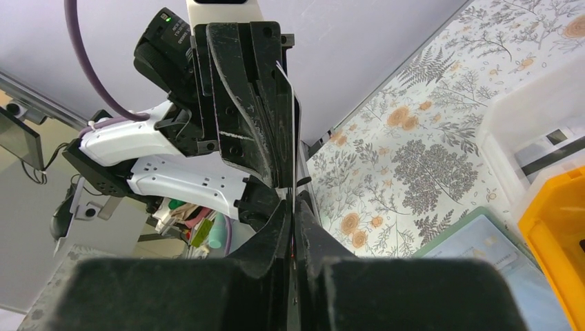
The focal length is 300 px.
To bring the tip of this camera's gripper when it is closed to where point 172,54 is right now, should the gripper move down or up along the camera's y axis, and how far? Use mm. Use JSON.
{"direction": "up", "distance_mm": 123}

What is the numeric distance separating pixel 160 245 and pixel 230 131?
2796mm

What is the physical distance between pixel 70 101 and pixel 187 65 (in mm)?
597

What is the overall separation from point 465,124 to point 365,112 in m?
0.24

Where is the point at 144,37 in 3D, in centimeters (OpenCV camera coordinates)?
(-13.3, -11.6, 26.0)

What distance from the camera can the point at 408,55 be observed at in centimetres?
69.4

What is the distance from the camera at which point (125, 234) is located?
2322mm

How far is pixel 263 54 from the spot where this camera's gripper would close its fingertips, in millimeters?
118

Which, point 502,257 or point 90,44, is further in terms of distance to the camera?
point 90,44

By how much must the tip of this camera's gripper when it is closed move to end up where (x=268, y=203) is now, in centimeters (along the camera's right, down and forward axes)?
(-4.4, 3.9, 34.5)

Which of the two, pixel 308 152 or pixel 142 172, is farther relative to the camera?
pixel 308 152

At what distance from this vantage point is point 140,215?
2.53 m

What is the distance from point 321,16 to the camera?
0.65 meters

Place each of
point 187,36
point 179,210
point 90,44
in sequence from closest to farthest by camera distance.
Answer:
point 187,36
point 90,44
point 179,210

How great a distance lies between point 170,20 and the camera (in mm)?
268

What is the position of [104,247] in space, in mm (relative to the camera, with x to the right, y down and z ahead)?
(-1389, 570, 2151)

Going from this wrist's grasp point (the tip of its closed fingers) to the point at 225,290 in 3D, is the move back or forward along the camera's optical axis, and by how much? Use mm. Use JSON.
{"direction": "back", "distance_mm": 117}

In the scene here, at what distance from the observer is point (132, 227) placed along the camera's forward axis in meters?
2.41

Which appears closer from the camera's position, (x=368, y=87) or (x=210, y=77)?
(x=210, y=77)

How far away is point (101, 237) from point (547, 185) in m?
2.59

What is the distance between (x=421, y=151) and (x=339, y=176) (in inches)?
6.93

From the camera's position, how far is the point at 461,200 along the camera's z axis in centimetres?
36.9

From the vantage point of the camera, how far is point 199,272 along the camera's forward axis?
3.3 cm

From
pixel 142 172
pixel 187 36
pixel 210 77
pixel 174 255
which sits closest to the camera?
pixel 210 77

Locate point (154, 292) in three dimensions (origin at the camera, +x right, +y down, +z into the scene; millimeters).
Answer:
(-15, 13, 32)

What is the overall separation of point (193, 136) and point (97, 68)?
49.1 centimetres

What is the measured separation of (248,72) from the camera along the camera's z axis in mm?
209
